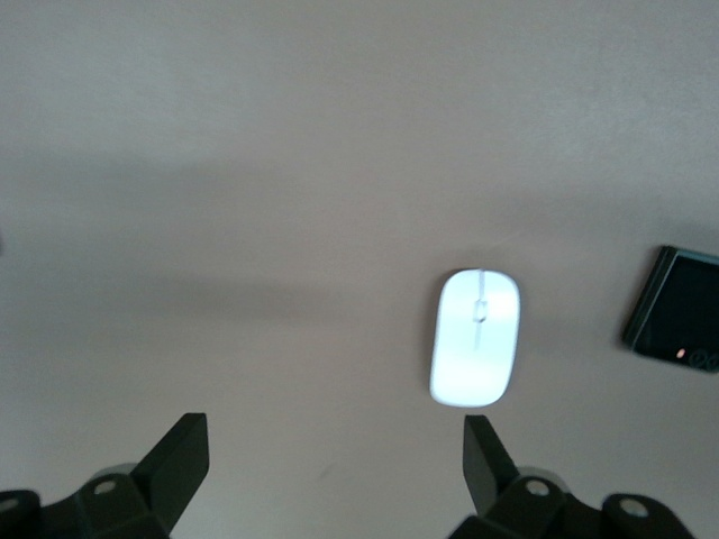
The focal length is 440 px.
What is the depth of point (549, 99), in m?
0.288
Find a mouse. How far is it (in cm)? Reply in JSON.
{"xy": [478, 309], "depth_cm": 30.7}
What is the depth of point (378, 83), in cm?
29.2
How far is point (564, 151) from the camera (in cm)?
29.6
